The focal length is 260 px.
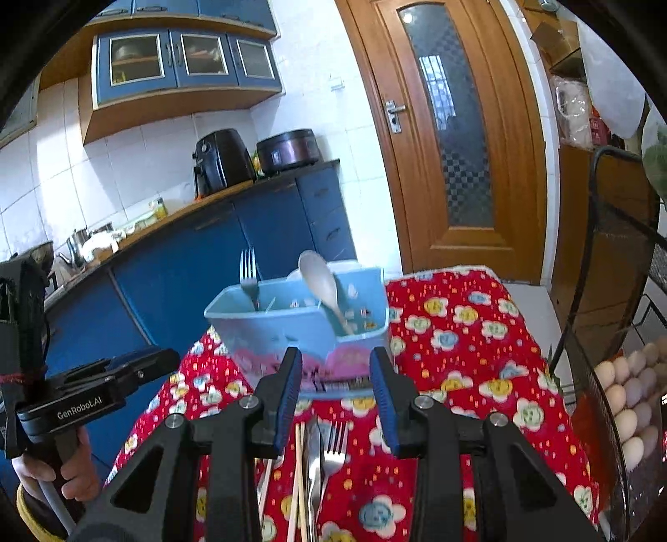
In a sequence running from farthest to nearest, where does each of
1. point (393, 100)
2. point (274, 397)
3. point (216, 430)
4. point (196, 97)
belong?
1. point (393, 100)
2. point (196, 97)
3. point (274, 397)
4. point (216, 430)

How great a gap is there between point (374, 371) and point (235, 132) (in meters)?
1.189

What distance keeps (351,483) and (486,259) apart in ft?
4.555

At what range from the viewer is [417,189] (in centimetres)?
123.3

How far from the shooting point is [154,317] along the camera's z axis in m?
0.564

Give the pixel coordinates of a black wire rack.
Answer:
[617, 375]

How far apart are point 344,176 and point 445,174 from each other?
0.572 m

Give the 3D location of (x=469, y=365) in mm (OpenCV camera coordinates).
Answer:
(162, 91, 268)

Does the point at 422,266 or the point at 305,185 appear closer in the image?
the point at 305,185

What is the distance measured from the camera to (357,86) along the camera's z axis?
1.030 meters

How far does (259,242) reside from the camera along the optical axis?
2.974 ft

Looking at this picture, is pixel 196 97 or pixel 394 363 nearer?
pixel 394 363

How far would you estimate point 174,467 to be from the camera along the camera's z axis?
4.6 cm

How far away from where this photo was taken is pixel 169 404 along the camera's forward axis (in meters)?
0.312

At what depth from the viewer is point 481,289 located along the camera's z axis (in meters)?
0.375

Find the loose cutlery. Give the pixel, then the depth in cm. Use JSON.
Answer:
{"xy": [317, 459], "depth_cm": 20.7}

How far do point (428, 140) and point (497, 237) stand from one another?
2.048ft

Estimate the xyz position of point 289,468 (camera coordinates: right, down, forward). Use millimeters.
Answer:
(-46, 181, 210)

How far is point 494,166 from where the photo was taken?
38.16 inches
